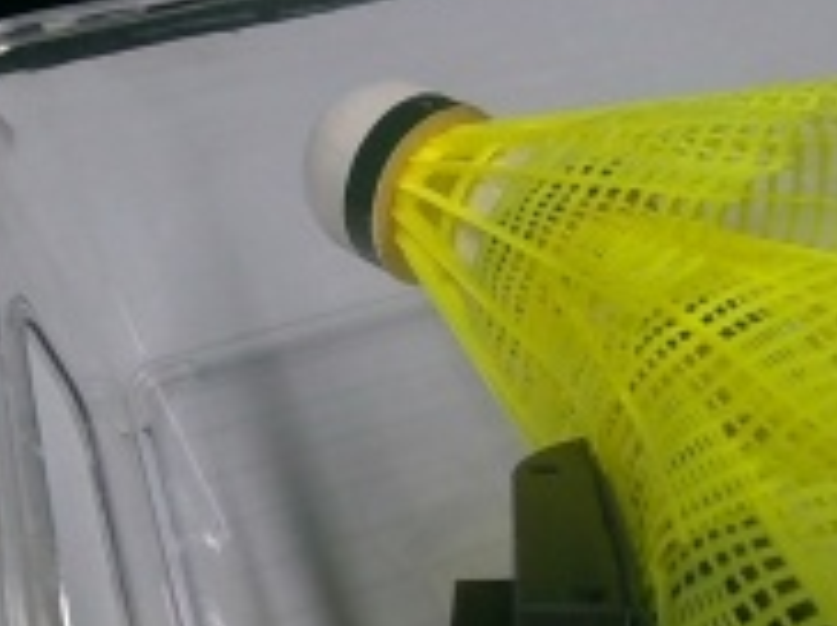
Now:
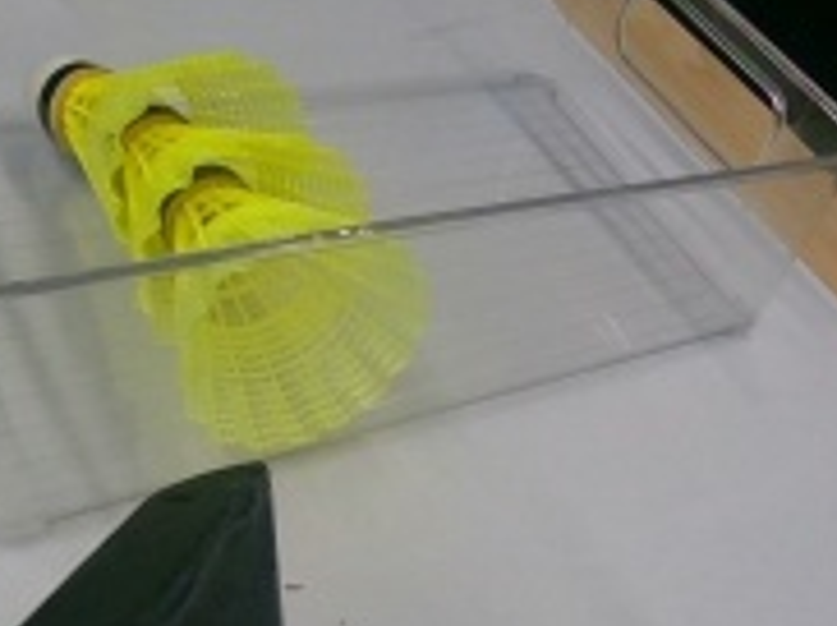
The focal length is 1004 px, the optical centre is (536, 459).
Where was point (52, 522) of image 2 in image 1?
out of view
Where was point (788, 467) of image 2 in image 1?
out of view
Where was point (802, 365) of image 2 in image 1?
out of view
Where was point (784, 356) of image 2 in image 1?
out of view
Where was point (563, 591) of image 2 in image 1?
out of view
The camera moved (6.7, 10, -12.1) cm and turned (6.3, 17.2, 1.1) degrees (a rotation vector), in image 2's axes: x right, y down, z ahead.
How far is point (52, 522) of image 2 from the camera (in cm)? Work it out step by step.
Same point in image 1: out of view, so can't triangulate
Depth ≈ 23.2 cm
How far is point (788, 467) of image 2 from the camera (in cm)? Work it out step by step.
Same point in image 1: out of view, so can't triangulate
Depth ≈ 31.7 cm
